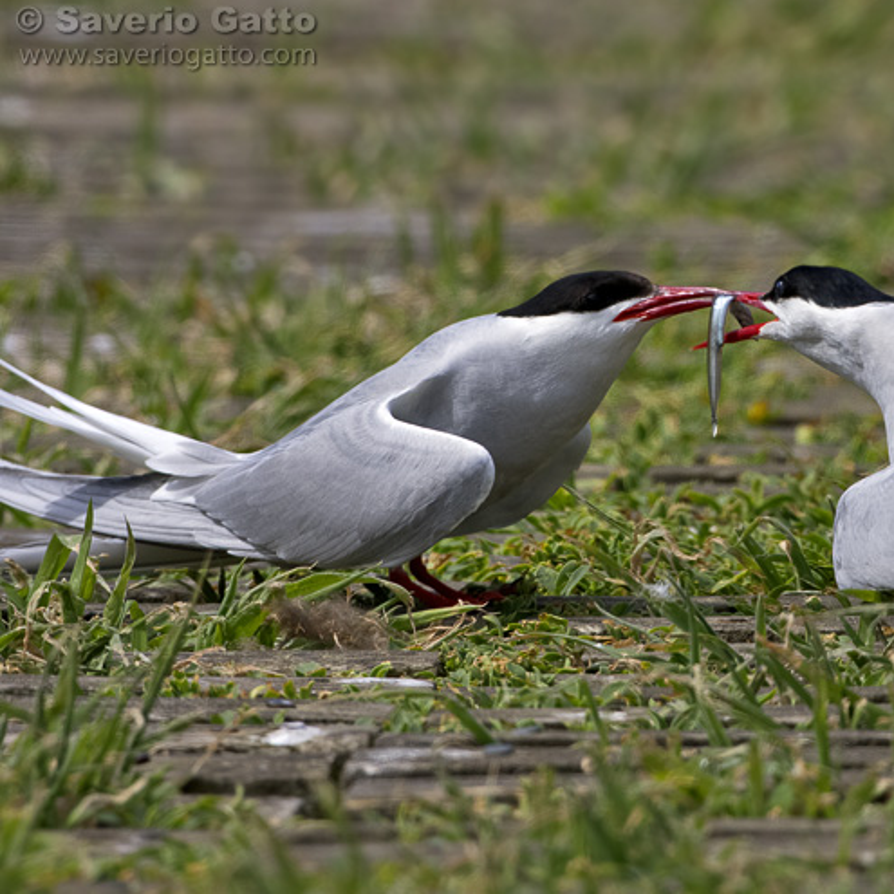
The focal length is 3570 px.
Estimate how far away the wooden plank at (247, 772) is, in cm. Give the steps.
Opposite edges: (148, 769), (342, 763)
Real size ≈ 25.3 cm
Size in pixels = √((342 - 148)² + (769 - 763)²) = 194 px
Distance = focal length × real size / size in pixels = 3570 × 25.3 / 194 = 465.6 cm
